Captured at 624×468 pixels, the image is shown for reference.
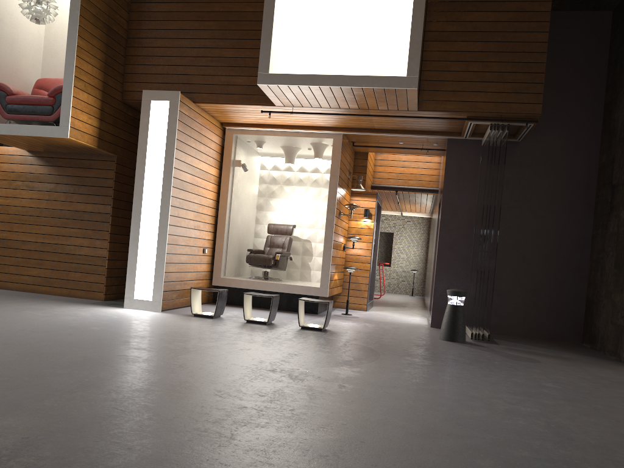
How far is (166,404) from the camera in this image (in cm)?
321

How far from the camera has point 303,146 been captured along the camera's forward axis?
9705 millimetres

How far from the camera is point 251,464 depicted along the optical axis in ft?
7.93

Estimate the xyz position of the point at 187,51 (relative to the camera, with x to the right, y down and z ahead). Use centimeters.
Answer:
(-184, -311, 800)

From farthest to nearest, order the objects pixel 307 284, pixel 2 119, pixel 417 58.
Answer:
pixel 307 284
pixel 2 119
pixel 417 58

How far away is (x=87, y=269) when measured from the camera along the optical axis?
27.2 ft

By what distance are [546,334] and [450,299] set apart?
7.09 feet

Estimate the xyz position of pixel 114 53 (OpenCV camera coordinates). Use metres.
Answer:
(-2.90, -3.03, 7.91)

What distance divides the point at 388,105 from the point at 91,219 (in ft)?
15.6

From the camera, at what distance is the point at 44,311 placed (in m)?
6.61

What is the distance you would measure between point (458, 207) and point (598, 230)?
203 cm

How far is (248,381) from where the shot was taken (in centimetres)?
396

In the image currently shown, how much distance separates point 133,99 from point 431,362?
5.89 meters

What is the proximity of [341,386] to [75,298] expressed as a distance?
225 inches

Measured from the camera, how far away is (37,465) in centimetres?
220

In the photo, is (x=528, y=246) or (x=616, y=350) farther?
(x=528, y=246)

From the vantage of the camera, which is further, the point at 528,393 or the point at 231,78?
the point at 231,78

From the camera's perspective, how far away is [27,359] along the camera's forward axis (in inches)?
159

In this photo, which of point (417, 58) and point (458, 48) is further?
point (458, 48)

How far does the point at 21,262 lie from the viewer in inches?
335

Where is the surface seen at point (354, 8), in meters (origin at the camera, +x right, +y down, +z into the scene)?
(0.65, -3.89, 8.32)

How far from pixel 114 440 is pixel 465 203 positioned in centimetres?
713

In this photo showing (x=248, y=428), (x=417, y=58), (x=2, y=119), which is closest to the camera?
(x=248, y=428)
